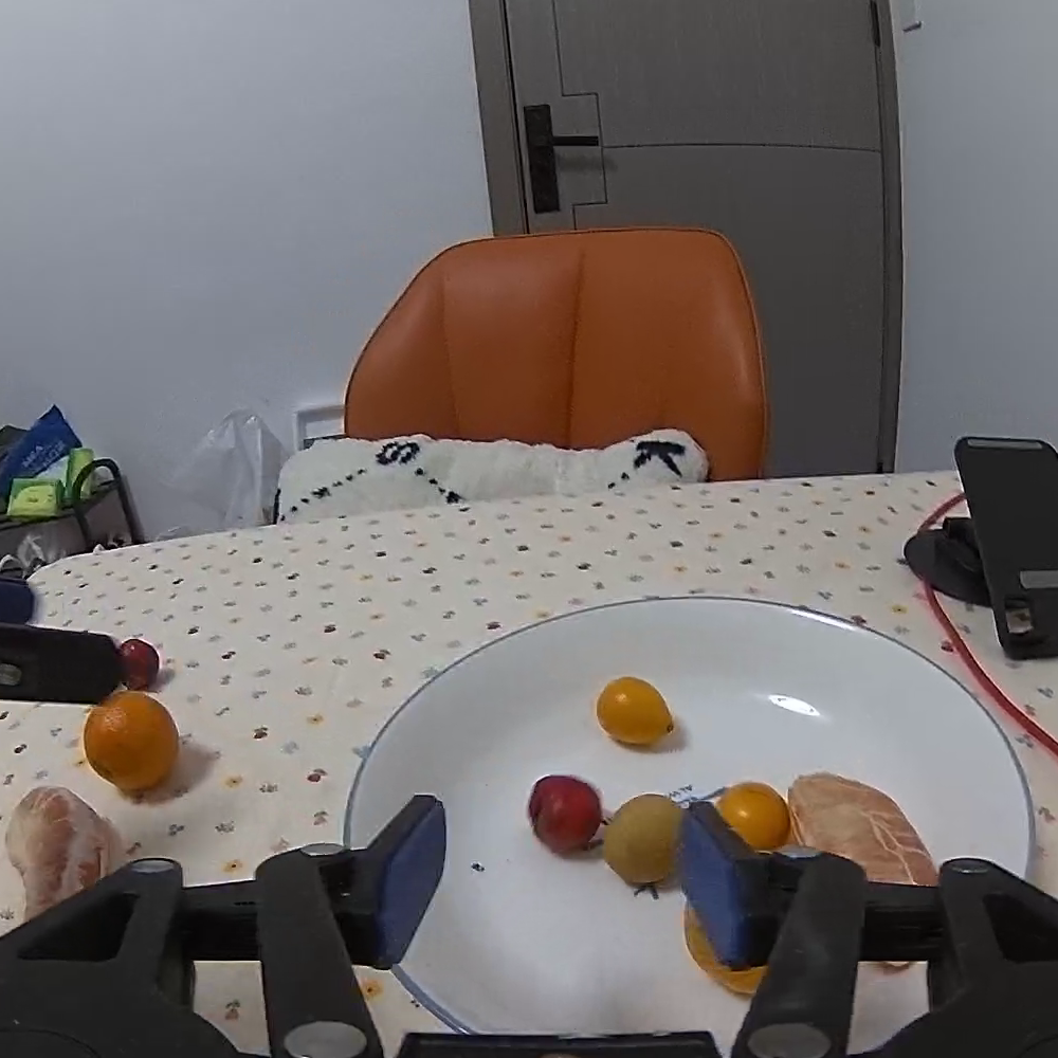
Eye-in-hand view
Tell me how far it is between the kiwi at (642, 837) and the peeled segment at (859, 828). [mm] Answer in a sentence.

The actual distance between the kiwi and the peeled segment is close to 64mm.

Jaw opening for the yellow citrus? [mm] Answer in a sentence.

Side to side, the width of the yellow citrus is about 24mm.

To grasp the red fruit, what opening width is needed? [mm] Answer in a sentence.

Width-wise, the red fruit comes in at 24mm.

